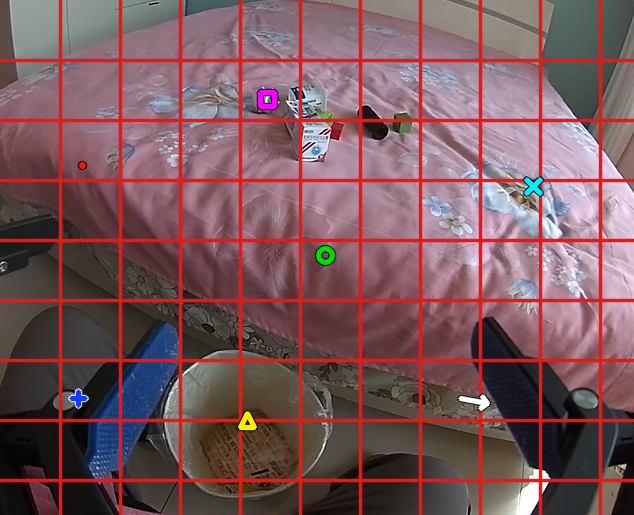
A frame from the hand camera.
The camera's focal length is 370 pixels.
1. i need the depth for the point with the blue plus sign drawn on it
0.076 meters.
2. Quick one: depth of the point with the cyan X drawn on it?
0.612 meters.
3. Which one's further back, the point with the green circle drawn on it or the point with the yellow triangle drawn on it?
The point with the yellow triangle drawn on it.
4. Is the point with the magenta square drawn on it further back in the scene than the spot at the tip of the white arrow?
Yes.
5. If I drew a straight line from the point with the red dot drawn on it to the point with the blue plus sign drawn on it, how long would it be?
0.545 meters.
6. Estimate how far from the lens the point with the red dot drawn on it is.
0.484 meters.
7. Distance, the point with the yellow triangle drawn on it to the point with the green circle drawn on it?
0.508 meters.
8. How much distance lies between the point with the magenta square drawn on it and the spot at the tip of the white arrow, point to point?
0.645 meters.
